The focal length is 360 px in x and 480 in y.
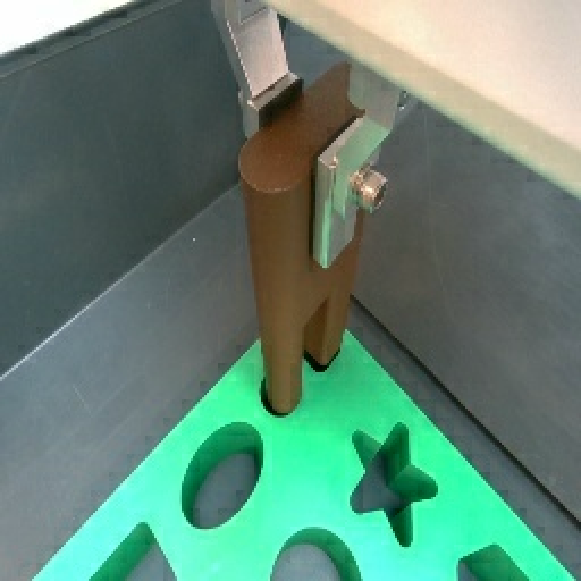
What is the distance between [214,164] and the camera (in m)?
0.37

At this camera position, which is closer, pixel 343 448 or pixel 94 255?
pixel 343 448

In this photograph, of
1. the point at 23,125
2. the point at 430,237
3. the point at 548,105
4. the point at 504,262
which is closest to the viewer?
the point at 548,105

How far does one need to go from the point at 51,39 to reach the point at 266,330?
0.719 feet

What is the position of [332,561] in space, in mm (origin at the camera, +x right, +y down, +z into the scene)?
(33, 138, 239)

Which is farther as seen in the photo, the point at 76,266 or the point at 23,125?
the point at 76,266

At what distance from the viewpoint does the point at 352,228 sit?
0.451ft

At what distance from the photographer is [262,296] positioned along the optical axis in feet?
0.50

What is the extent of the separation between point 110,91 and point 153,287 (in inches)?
5.14

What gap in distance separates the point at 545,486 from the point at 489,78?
0.981 ft

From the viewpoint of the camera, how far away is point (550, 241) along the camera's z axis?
0.864 ft

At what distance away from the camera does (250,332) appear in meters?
0.32

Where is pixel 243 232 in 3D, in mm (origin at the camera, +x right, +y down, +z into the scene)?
(-42, -46, 375)

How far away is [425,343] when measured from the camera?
309 mm

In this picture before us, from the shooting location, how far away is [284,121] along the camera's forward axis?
0.13 meters

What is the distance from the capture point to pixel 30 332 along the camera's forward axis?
294mm

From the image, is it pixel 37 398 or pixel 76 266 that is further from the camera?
pixel 76 266

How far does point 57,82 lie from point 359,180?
0.24 metres

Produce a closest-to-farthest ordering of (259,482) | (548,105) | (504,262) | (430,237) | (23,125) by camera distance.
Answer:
(548,105), (259,482), (23,125), (504,262), (430,237)

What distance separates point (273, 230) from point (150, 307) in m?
0.24

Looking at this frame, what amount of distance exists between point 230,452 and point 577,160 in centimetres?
24.5

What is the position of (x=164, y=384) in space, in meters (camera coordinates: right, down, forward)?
(-0.099, 0.059, 0.293)

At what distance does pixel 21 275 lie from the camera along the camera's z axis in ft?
0.90
